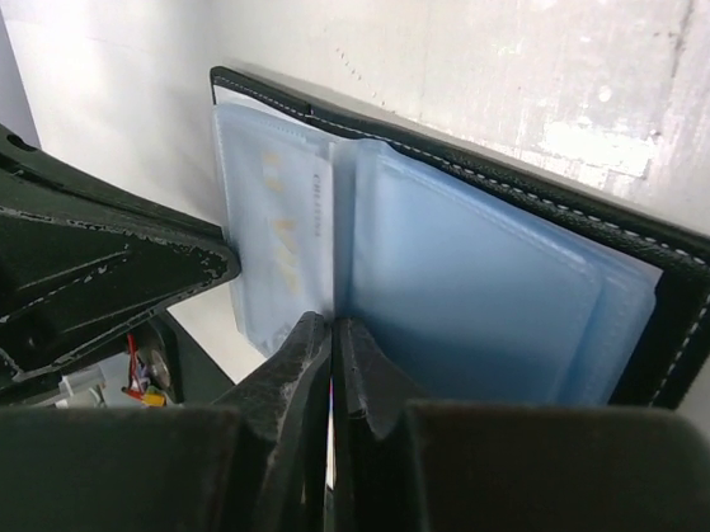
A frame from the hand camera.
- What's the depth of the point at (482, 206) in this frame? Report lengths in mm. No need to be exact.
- Roughly 102 mm
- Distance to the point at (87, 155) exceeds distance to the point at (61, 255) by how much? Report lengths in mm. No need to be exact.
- Roughly 218 mm
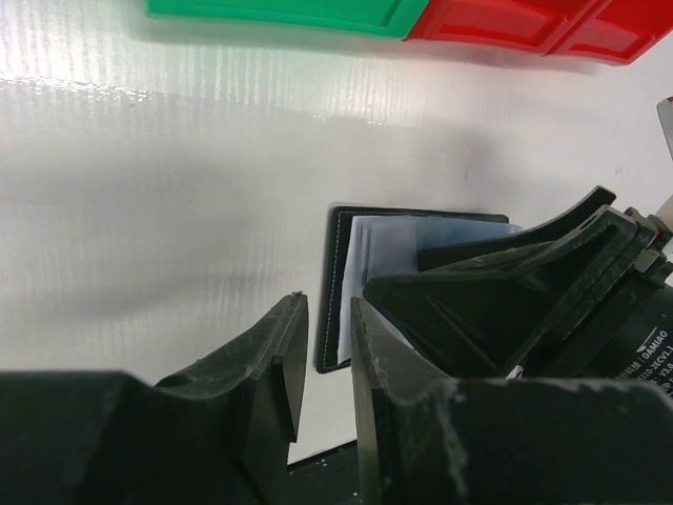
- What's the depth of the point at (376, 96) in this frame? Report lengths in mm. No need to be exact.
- Roughly 237 mm
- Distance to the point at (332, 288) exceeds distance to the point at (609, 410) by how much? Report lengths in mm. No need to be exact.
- Roughly 213 mm
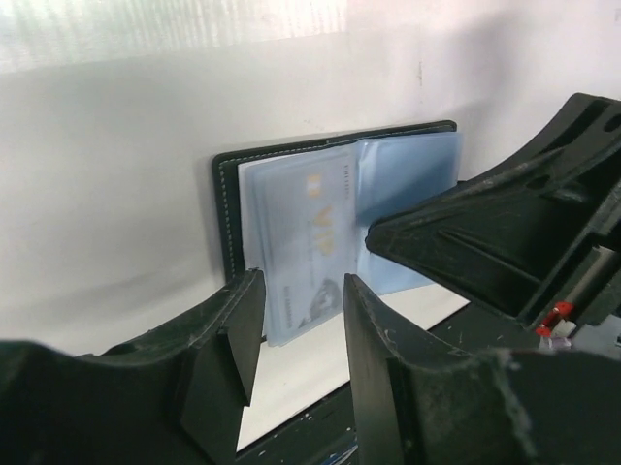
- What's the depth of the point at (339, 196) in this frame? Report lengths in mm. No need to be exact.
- Roughly 197 mm
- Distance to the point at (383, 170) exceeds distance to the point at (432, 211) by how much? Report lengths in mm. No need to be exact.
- Roughly 29 mm
